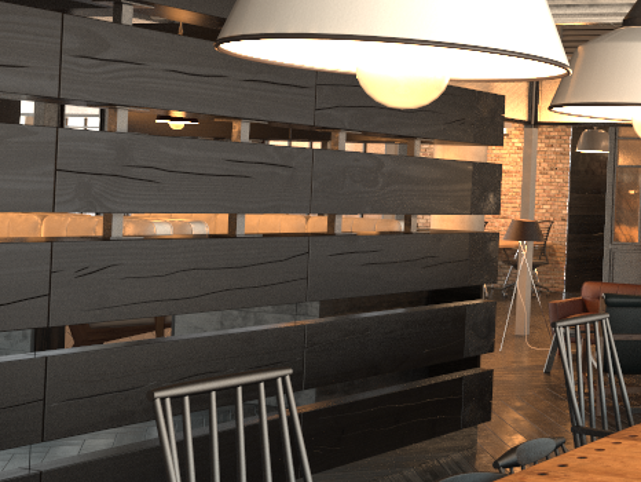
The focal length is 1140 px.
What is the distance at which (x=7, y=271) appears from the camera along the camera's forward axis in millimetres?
4442

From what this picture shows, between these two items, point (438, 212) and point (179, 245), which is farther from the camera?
point (438, 212)

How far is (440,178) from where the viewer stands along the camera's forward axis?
20.3 feet

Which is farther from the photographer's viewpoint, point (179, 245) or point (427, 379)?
point (427, 379)

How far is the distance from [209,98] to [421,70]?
3806mm

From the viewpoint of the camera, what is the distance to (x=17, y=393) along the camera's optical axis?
4.50 m

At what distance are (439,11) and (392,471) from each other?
5168 millimetres

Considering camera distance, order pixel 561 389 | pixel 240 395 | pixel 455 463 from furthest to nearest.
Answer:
pixel 561 389 → pixel 455 463 → pixel 240 395

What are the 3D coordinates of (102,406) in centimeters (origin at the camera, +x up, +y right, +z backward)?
(-58, -70, -475)

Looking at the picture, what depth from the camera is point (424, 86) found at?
127 centimetres

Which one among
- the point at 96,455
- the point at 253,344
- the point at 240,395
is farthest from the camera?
the point at 253,344

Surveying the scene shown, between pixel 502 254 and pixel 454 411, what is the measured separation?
11329mm

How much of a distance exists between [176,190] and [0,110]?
4228 millimetres

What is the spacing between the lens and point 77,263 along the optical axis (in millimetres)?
4632

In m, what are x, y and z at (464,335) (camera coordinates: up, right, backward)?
(-0.51, 0.72, -6.42)

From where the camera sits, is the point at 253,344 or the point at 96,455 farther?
the point at 253,344

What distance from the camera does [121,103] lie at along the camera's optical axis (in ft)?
15.5

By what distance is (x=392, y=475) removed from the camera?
6075 millimetres

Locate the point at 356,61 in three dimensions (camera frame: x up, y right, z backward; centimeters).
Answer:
(19, 3, -129)

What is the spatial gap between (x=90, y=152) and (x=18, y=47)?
427 millimetres

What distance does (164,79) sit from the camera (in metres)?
4.85

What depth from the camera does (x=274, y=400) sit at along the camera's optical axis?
5.47m

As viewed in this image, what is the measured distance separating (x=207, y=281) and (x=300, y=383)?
2.35 ft
